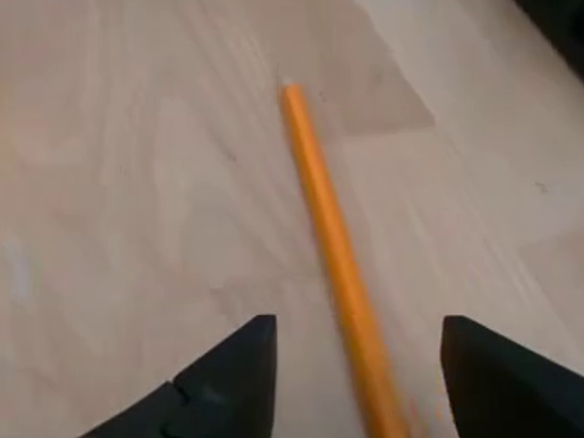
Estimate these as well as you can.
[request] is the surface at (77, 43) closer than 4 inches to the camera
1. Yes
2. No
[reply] 2
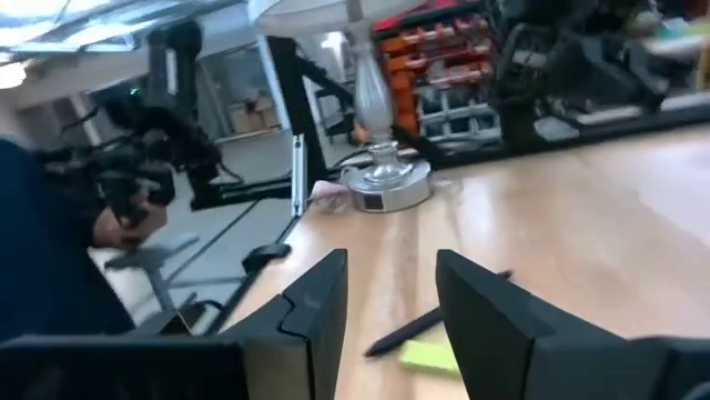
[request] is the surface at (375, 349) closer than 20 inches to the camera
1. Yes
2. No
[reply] 1
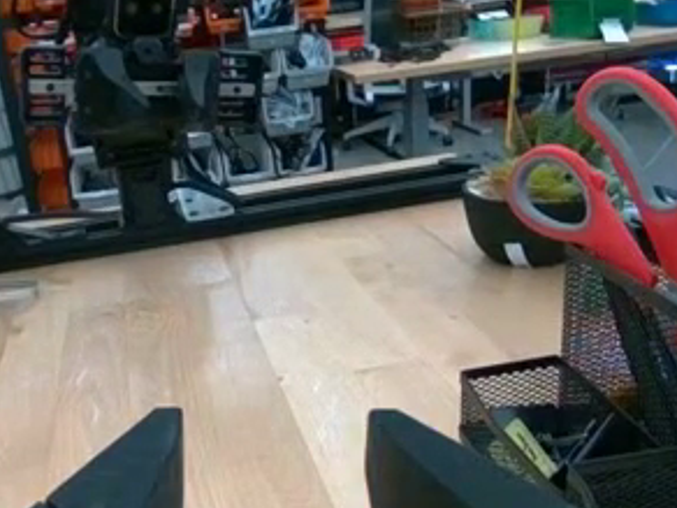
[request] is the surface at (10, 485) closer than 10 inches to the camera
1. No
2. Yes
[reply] 1
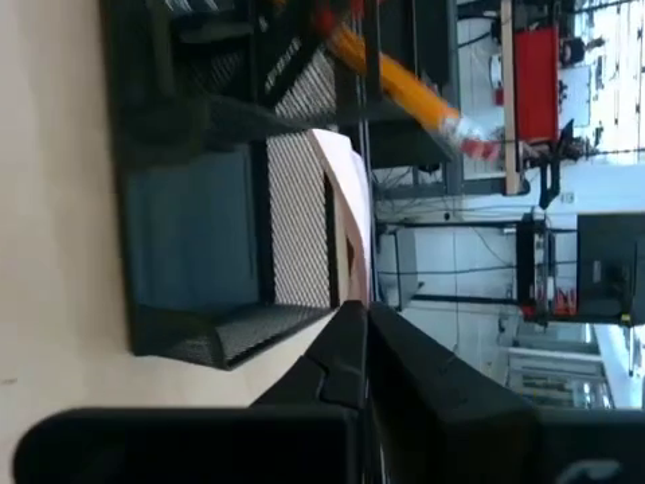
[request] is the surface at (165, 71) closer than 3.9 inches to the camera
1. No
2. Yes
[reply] 1
